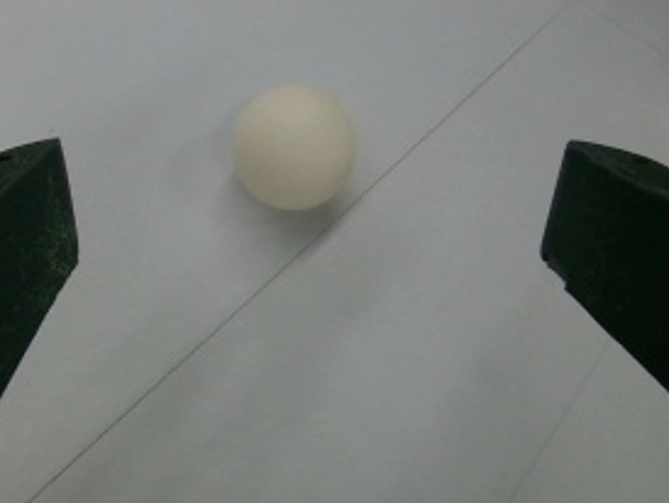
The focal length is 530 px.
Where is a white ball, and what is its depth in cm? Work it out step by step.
Position in the image: (296, 130)
Edge pixels: (295, 86), (295, 208)
Apparent size = 208 - 86 = 122 px
True size ~ 3.7 cm
Depth = focal length * true size / apparent size = 530 * 3.7 / 122 = 16.1 cm
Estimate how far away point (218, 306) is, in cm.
16.4
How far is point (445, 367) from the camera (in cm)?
16.3
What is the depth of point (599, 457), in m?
0.154
